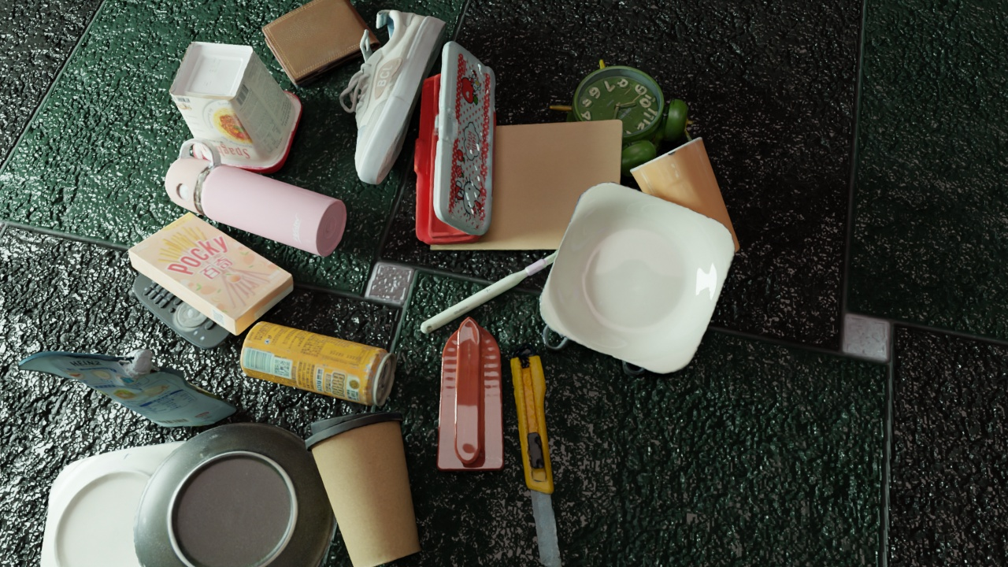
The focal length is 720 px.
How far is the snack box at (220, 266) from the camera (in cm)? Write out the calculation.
Opposite edges: (154, 233), (269, 309)
Actual span ≈ 15.0 cm
Span in the image = √((269 − 154)² + (309 − 233)²) = 138 px
Distance = focal length × actual span ÷ span in the image = 720 × 15.0 ÷ 138 = 78.3 cm
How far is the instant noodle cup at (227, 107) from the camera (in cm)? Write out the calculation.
Opposite edges: (175, 105), (301, 105)
Actual span ≈ 14.4 cm
Span in the image = 301 − 175 = 126 px
Distance = focal length × actual span ÷ span in the image = 720 × 14.4 ÷ 126 = 82.3 cm
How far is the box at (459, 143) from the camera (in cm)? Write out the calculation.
Opposite edges: (454, 41), (447, 244)
Actual span ≈ 21.6 cm
Span in the image = √((454 − 447)² + (244 − 41)²) = 203 px
Distance = focal length × actual span ÷ span in the image = 720 × 21.6 ÷ 203 = 76.6 cm
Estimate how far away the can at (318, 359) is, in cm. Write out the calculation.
Opposite edges: (242, 344), (393, 380)
Actual span ≈ 15.6 cm
Span in the image = √((393 − 242)² + (380 − 344)²) = 155 px
Distance = focal length × actual span ÷ span in the image = 720 × 15.6 ÷ 155 = 72.5 cm
